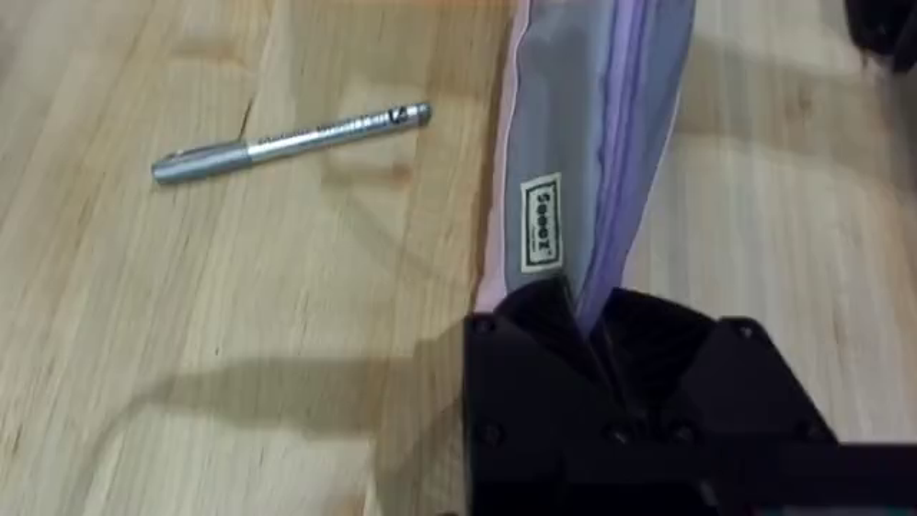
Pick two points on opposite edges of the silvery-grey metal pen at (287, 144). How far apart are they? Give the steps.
Real span ≈ 14.2 cm
Endpoints: (152, 172), (430, 116)
Apparent span = √((430 - 152)² + (172 - 116)²) = 284 px
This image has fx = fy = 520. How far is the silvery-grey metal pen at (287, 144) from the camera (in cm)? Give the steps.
Distance = focal length · real span / apparent span = 520 · 14.2 / 284 = 26.0 cm
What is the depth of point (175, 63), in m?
0.280
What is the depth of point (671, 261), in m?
0.293
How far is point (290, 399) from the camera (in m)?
0.239
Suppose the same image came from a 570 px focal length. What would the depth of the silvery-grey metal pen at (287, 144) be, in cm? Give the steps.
Distance = focal length · real span / apparent span = 570 · 14.2 / 284 = 28.5 cm
